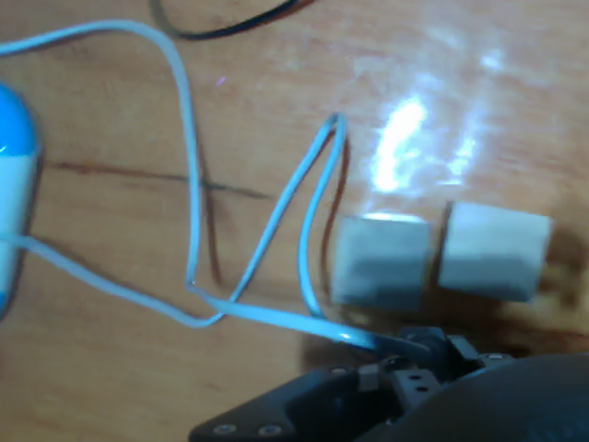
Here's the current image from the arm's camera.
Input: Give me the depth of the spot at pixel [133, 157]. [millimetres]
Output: 375 millimetres
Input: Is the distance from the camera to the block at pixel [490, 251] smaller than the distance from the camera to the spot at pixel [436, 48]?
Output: yes
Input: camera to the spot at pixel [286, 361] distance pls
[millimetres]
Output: 362 millimetres
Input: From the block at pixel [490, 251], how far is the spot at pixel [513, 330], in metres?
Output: 0.076 metres
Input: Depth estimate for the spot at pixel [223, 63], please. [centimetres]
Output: 36.2 centimetres
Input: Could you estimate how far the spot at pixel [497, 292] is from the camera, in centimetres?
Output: 29.1 centimetres
